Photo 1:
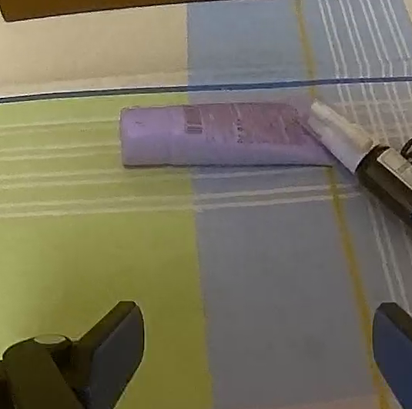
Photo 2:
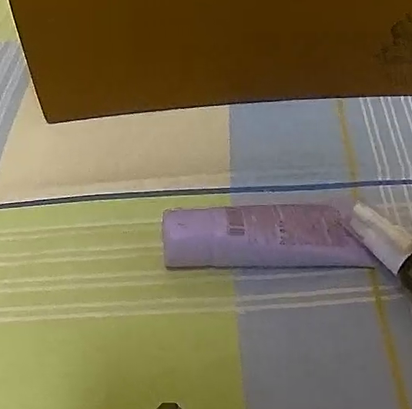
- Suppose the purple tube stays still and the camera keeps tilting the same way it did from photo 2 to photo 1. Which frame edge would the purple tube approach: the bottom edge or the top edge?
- The top edge.
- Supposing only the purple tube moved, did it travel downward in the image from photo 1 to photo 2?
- Yes.
